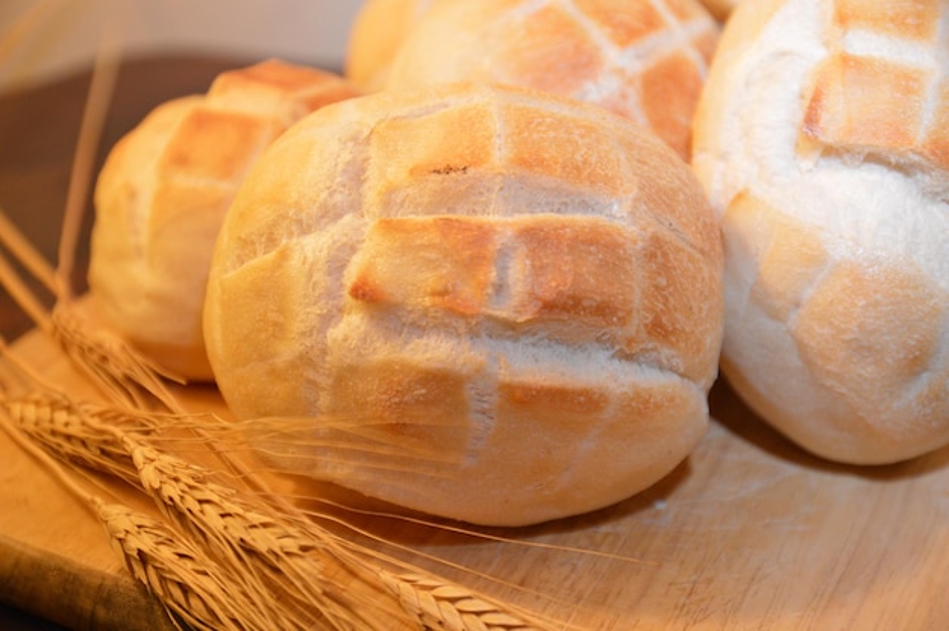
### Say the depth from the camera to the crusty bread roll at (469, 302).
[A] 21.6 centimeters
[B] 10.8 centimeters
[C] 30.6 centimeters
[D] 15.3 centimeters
[C]

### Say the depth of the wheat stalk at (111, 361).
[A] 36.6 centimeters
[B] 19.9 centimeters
[A]

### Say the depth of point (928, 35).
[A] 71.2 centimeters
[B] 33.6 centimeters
[B]

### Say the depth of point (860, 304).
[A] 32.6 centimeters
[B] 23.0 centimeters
[A]

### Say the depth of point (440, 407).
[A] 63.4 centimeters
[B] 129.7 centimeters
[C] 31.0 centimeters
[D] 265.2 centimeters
[C]

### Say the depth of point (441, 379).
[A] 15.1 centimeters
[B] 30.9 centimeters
[B]

